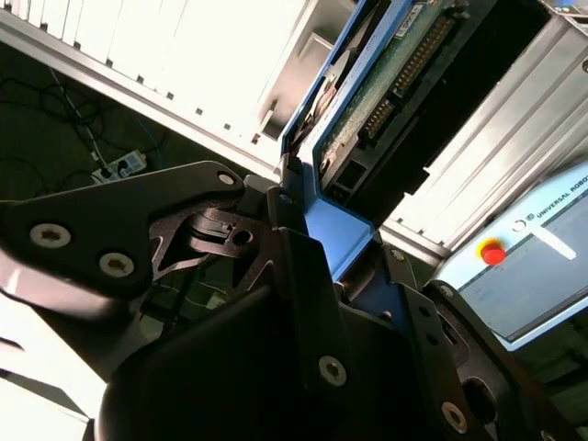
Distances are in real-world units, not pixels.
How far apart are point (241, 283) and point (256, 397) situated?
1.71 inches

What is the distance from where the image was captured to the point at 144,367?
5.7cm

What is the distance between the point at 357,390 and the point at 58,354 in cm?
5.5

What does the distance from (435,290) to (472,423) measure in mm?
53

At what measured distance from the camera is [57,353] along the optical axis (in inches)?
2.57

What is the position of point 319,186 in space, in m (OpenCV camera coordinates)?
(0.010, -0.011, 0.132)

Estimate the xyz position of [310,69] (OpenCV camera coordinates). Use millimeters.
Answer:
(21, -176, 427)

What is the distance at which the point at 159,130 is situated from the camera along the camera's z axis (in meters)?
1.35

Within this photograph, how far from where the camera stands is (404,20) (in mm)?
128

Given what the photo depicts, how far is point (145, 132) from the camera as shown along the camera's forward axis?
1.35m

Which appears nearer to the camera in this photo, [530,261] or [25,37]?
[25,37]

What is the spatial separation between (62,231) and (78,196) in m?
0.01

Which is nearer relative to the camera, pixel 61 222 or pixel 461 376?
pixel 61 222

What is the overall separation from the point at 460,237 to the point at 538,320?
19.9 centimetres

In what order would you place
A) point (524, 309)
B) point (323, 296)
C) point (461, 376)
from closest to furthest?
point (323, 296), point (461, 376), point (524, 309)

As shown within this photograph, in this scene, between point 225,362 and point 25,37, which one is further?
point 25,37

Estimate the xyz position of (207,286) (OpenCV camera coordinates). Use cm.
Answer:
(-40.1, 31.7, 170.2)

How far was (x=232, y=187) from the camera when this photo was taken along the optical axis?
4.23 inches

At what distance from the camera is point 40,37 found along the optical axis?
42.8 centimetres

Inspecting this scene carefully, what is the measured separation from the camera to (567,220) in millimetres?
485

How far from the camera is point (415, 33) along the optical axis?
11.4 centimetres

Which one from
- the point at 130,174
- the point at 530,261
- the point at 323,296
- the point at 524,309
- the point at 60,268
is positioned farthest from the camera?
the point at 130,174

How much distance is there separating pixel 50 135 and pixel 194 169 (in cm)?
157.5
